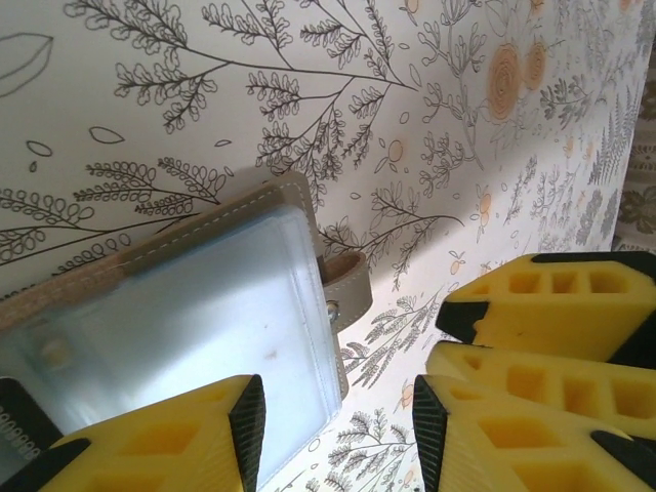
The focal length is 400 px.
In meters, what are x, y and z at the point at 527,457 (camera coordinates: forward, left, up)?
(0.057, -0.028, -0.030)

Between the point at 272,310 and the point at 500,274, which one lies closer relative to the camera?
the point at 272,310

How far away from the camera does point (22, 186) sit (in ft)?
0.267

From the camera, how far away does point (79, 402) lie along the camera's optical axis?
0.090m

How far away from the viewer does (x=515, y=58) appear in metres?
0.215

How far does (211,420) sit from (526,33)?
0.805 feet

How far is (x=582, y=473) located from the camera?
0.180ft

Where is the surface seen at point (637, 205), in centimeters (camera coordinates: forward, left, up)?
(52.5, -40.6, 5.5)

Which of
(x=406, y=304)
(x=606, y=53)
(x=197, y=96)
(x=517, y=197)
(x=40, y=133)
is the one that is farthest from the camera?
(x=606, y=53)

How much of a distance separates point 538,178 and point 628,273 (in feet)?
0.570

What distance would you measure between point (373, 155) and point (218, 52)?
7.0 cm

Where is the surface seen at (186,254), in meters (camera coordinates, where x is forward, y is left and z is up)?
(0.101, 0.037, -0.002)

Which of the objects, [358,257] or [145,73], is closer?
[145,73]

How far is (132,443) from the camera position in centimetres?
6.5

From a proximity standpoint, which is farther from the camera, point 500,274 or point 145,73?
point 500,274

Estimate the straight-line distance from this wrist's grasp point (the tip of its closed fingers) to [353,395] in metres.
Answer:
0.096

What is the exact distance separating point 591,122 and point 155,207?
37.0 cm

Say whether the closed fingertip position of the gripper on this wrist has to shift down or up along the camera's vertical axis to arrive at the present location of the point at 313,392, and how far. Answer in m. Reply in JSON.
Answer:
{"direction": "down", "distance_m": 0.018}

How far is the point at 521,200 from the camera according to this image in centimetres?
26.8

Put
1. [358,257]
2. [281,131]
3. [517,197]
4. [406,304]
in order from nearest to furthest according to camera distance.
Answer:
1. [281,131]
2. [358,257]
3. [406,304]
4. [517,197]

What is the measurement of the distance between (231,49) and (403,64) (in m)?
0.075

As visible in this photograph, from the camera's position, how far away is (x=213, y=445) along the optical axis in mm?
62

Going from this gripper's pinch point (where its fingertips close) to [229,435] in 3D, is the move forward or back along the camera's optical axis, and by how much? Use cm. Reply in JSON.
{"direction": "back", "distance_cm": 2.5}

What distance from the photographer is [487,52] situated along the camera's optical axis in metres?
0.194

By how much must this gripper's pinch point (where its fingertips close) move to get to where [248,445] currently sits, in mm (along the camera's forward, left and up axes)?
(-13, 19, -6)

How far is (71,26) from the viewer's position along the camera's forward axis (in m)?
0.081

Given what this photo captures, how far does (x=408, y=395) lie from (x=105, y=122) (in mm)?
196
